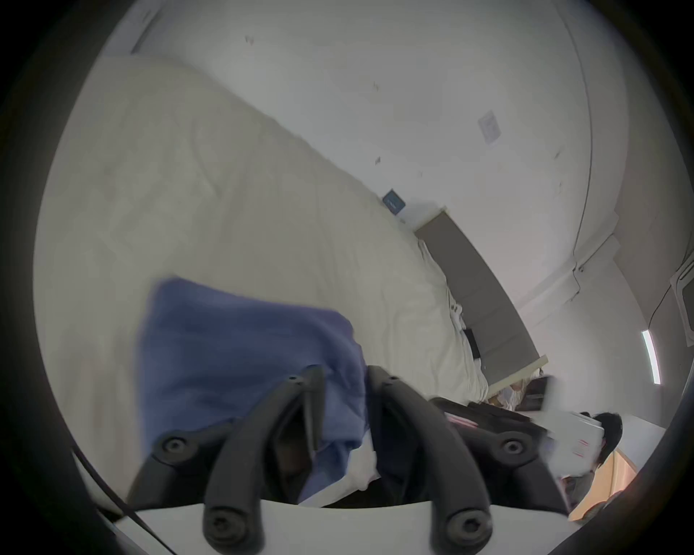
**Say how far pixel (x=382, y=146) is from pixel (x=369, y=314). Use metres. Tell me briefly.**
I get 1.055 meters.

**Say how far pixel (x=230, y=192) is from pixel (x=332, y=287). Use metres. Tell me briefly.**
I get 0.235 meters.

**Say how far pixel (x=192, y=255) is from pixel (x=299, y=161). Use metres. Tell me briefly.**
I get 0.586 meters.

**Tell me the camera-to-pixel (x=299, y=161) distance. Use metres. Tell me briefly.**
About 0.627 meters from the camera.

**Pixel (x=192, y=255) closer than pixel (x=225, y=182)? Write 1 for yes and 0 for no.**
1

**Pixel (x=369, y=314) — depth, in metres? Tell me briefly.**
That's 0.389 meters.

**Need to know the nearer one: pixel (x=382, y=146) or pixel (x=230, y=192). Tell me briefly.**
Pixel (x=230, y=192), I think.

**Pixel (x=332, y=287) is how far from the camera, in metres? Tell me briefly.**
Somewhere near 0.345 meters.

